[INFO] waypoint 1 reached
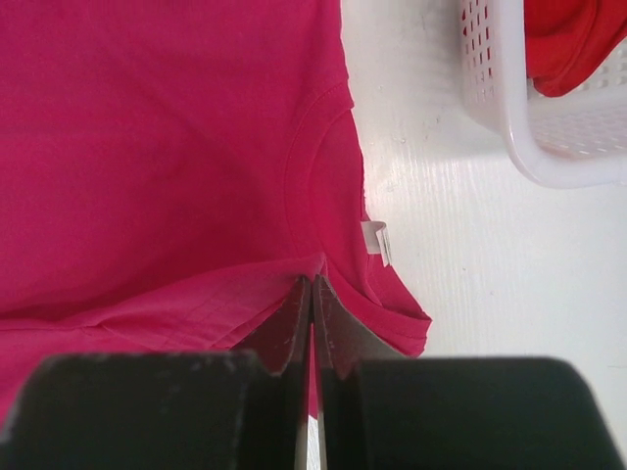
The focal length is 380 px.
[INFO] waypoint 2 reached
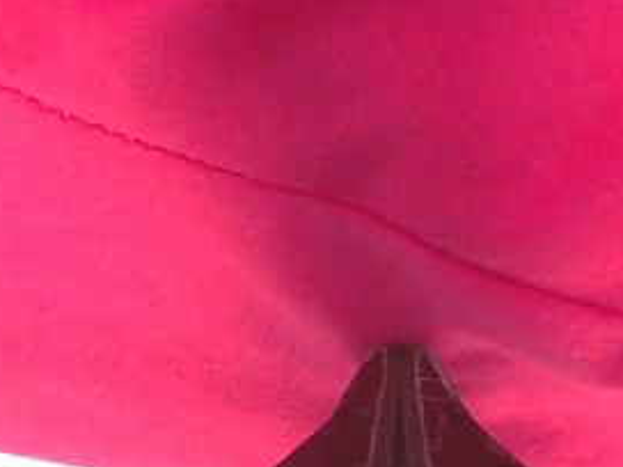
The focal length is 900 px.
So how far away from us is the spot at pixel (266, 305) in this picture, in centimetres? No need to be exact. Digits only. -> 14
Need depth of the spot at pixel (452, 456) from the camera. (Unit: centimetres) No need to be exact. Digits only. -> 9
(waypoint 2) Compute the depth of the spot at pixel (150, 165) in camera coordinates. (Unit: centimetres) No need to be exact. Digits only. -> 13
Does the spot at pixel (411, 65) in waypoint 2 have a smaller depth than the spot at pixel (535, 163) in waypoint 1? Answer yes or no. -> Yes
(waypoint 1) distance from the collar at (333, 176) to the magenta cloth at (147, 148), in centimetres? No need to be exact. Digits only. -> 12
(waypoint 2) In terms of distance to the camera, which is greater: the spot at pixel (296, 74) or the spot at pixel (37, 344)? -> spot at pixel (37, 344)
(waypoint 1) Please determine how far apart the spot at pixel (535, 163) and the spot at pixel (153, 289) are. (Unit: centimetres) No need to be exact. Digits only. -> 25
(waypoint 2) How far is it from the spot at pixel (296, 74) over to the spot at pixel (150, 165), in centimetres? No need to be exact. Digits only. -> 3
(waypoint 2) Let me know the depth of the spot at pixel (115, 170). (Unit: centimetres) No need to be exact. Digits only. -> 13
